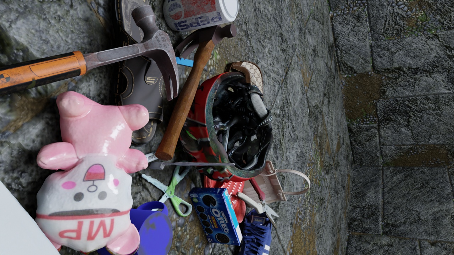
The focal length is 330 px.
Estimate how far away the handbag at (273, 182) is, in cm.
87.3
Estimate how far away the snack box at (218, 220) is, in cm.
72.0
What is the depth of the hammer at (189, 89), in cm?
58.6
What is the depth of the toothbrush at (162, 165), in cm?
54.5
